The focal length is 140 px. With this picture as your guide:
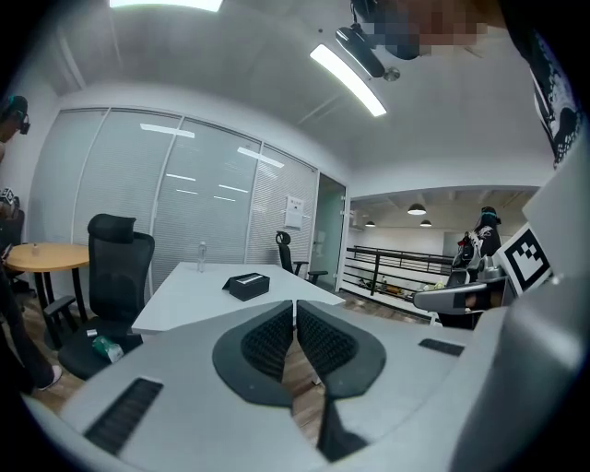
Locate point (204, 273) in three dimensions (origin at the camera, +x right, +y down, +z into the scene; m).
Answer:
(-0.680, 0.298, 0.933)

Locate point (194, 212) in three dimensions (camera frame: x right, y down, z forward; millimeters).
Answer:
(-1088, -240, 1324)

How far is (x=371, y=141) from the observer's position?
2.52 meters

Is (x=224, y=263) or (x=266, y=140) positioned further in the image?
(x=266, y=140)

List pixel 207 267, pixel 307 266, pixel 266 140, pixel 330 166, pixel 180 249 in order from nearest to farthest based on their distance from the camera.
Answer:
pixel 207 267 < pixel 180 249 < pixel 266 140 < pixel 307 266 < pixel 330 166

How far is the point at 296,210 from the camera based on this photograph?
6.920 feet

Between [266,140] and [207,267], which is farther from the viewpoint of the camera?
[266,140]

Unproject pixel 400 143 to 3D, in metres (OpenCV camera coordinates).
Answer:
(2.095, -1.786, 2.026)

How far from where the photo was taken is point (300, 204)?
7.051ft

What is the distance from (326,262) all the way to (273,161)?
2108 millimetres

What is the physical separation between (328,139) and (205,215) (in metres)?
2.68

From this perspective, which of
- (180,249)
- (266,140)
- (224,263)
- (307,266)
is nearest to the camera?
(180,249)

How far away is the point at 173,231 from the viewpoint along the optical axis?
1.21 meters

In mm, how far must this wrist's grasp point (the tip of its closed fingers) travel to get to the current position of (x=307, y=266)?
2256

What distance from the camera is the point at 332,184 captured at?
2.72 metres

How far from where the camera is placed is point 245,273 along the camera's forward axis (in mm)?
1113

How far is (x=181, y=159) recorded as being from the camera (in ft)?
3.90

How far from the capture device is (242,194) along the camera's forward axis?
1.63 m

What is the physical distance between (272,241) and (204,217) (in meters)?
0.92

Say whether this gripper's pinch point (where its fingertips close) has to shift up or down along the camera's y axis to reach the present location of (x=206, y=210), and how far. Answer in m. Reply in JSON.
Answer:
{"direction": "up", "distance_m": 0.320}

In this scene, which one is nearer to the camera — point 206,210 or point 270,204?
point 206,210

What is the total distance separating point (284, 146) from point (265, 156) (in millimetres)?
411

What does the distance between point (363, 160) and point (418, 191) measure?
1.37 metres

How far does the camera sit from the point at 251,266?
1.34m

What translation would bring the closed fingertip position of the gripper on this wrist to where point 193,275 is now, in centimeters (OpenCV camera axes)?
(-71.7, 23.6, 72.8)

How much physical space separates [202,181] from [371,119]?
3.26 m

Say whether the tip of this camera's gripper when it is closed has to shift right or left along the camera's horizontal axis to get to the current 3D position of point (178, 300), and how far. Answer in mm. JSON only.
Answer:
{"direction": "left", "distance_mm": 538}
